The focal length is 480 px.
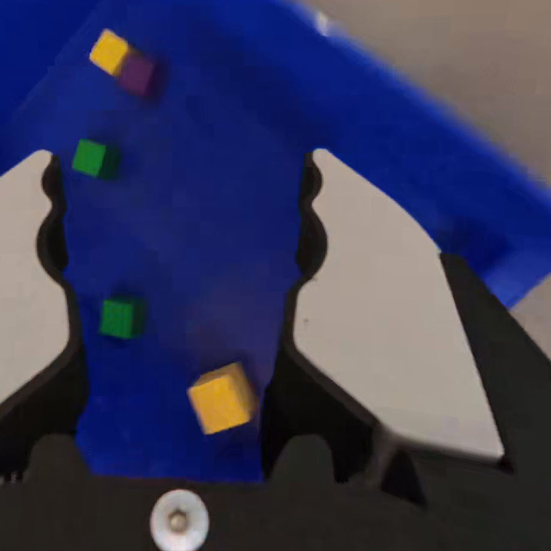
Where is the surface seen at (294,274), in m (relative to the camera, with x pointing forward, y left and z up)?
(0.279, -0.007, 0.003)

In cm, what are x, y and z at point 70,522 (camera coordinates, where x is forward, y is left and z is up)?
(5.1, 2.2, -2.5)

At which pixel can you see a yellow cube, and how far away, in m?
(222, 398), 0.267 m

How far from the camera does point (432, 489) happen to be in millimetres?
65

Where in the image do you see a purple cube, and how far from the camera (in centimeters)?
[139, 74], 25.8 centimeters

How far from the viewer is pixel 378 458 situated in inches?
2.82

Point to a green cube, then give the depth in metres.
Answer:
(122, 317), 0.277 metres

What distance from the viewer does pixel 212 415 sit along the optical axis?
270 mm

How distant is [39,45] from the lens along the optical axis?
0.266 meters

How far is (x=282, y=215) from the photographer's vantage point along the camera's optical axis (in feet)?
0.905

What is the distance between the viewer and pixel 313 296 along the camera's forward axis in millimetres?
85

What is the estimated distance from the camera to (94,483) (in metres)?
0.054

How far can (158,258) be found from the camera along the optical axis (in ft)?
0.956
